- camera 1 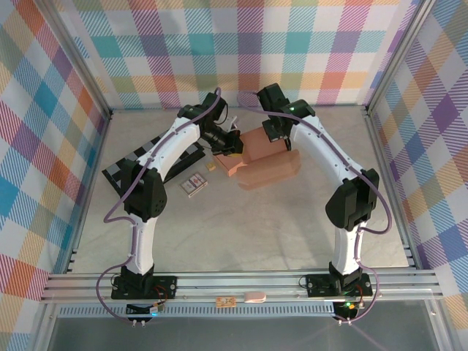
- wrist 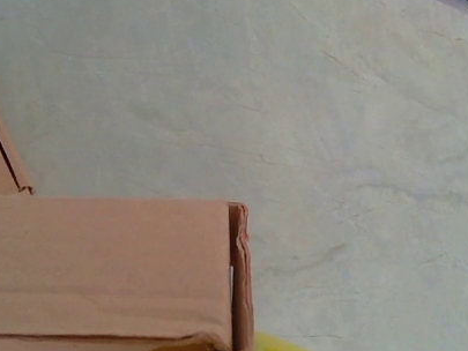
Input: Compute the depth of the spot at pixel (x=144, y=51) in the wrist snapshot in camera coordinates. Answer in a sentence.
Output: The distance between the lens and the spot at pixel (x=144, y=51) in the wrist snapshot is 32.5 cm.
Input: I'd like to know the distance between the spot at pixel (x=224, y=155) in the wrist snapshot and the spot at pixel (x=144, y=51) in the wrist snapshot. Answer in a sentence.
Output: Measured in 3D, the distance from the spot at pixel (x=224, y=155) in the wrist snapshot to the spot at pixel (x=144, y=51) in the wrist snapshot is 9.5 cm.
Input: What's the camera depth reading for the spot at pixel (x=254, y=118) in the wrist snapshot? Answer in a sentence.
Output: Along the camera's viewing axis, the spot at pixel (x=254, y=118) in the wrist snapshot is 34.8 cm out.
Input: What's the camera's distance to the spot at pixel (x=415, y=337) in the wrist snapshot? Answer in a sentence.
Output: The scene depth at the spot at pixel (x=415, y=337) in the wrist snapshot is 37.0 cm.
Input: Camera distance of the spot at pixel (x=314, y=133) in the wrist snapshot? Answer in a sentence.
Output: The scene depth at the spot at pixel (x=314, y=133) in the wrist snapshot is 36.5 cm.
